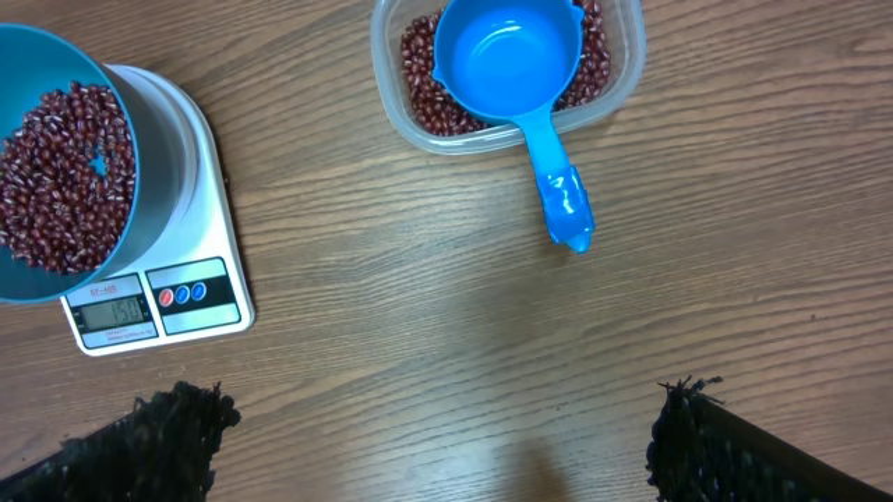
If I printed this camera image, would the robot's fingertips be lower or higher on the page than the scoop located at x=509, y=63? lower
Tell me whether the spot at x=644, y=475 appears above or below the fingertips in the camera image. below
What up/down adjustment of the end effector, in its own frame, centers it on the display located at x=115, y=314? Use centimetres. 12.8 cm down
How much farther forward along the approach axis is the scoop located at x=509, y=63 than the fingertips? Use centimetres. 26.1 cm
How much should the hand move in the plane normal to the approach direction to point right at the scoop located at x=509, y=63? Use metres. 0.044 m right, then 0.059 m up
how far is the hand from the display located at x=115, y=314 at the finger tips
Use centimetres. 37.7 cm
